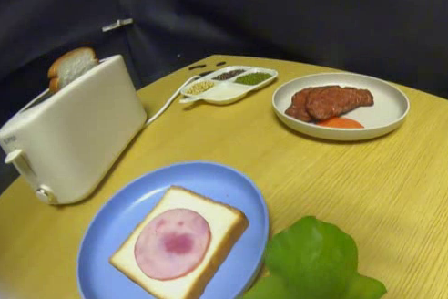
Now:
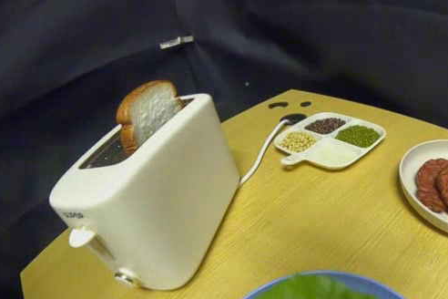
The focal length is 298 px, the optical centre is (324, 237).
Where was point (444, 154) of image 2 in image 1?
[325, 83]
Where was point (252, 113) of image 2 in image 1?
[175, 75]
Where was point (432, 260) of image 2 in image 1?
[291, 156]
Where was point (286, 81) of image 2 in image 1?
[209, 48]
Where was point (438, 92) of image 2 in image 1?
[334, 40]
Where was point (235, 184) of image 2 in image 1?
[141, 123]
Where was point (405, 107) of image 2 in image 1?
[311, 59]
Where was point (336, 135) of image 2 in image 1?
[234, 80]
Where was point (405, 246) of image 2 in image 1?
[267, 150]
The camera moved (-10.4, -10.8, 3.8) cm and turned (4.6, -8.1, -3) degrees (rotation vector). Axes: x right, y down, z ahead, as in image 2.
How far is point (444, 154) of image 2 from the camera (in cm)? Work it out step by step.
Match in image 1: (325, 83)
Lens distortion: too large to triangulate
Depth by eye ≈ 41.3 cm
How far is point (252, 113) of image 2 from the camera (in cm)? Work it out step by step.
Match in image 1: (175, 75)
Lens distortion: too large to triangulate
Depth by eye ≈ 60.2 cm
